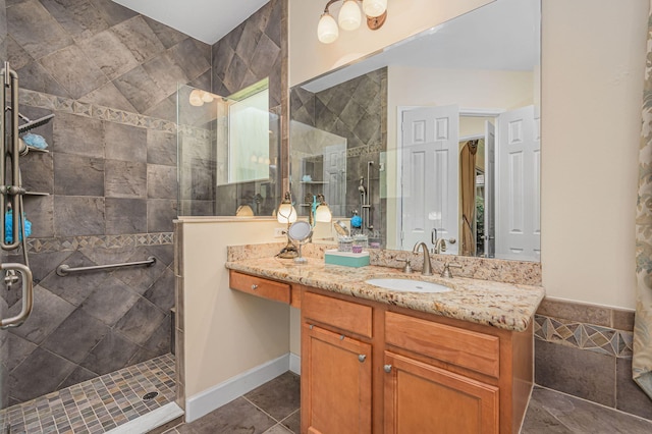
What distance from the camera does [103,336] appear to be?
2.22 metres

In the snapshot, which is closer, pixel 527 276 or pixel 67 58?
pixel 527 276

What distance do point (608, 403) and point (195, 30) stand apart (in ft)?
11.8

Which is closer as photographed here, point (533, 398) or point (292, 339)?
point (533, 398)

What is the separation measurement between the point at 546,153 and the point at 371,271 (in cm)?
95

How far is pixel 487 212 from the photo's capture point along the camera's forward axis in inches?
55.4

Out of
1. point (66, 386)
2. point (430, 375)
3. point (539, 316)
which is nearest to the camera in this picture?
point (430, 375)

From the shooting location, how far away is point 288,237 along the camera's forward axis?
2.00 m

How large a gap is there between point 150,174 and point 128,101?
60 centimetres

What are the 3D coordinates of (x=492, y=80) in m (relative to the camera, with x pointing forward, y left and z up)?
(1.39, -0.79, 0.64)

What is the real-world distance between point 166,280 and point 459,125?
2.55 m

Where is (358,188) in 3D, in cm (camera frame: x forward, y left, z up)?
(193, -21, 18)

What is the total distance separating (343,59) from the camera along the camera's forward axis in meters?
1.95

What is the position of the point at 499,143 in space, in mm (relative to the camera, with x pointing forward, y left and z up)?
(1365, -802, 341)

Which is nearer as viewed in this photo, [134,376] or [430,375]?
[430,375]

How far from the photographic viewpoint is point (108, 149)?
229 centimetres

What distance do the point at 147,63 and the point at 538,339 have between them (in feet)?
10.6

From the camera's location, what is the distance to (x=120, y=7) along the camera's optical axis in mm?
2326

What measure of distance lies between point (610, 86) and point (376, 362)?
4.47 feet

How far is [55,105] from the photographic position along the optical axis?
206 centimetres

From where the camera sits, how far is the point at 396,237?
67.6 inches

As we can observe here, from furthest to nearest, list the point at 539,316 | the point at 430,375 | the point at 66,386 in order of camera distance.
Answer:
the point at 66,386 > the point at 539,316 > the point at 430,375

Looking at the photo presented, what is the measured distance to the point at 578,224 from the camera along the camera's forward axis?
116 cm
